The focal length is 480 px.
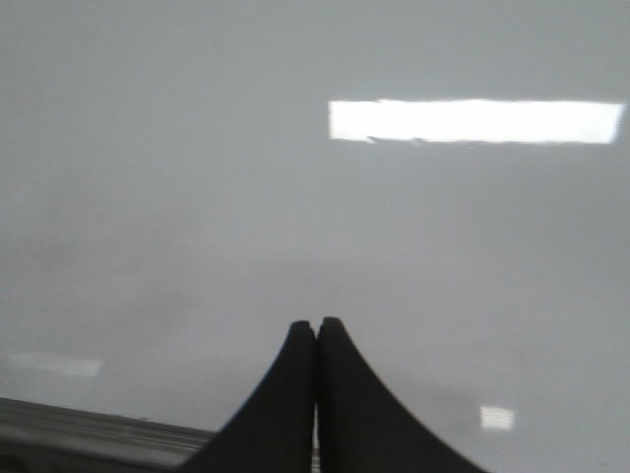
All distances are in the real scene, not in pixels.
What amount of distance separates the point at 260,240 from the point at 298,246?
21 millimetres

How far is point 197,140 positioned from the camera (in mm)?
274

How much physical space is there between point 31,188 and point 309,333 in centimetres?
24.6

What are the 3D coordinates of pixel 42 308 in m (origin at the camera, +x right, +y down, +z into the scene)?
(-0.149, 0.045, 0.263)

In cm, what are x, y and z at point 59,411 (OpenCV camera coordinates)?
(-13.1, 9.4, 24.6)

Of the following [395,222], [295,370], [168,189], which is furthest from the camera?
[168,189]

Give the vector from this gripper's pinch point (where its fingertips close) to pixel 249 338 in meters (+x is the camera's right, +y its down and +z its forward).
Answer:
(-0.036, 0.025, 0.126)

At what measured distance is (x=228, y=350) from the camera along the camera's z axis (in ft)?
0.80

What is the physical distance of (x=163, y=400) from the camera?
0.24 metres

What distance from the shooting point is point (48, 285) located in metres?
0.27

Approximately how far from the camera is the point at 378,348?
0.23 metres

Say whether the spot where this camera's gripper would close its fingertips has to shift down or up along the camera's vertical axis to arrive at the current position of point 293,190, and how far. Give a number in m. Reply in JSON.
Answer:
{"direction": "up", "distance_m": 0.051}

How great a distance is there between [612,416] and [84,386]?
0.828ft

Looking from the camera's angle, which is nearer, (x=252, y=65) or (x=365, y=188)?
(x=365, y=188)

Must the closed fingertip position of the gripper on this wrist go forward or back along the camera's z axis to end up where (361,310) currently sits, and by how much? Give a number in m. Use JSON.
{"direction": "forward", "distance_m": 0.122}

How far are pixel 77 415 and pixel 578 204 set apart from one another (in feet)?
0.88

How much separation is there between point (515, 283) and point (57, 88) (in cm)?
28.2

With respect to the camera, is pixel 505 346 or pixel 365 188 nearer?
pixel 505 346

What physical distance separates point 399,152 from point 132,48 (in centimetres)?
17.3

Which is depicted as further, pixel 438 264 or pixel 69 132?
pixel 69 132

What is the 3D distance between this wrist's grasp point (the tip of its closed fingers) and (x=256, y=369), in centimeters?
13.2

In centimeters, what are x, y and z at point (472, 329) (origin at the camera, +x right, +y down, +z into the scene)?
(7.3, 4.9, 23.0)

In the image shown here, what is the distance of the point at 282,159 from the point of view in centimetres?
26.5

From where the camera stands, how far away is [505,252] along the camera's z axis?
0.24m

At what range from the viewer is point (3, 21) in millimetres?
312

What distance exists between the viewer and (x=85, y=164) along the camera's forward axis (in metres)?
0.28

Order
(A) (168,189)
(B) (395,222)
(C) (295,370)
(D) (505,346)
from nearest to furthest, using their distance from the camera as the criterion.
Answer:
(C) (295,370) < (D) (505,346) < (B) (395,222) < (A) (168,189)
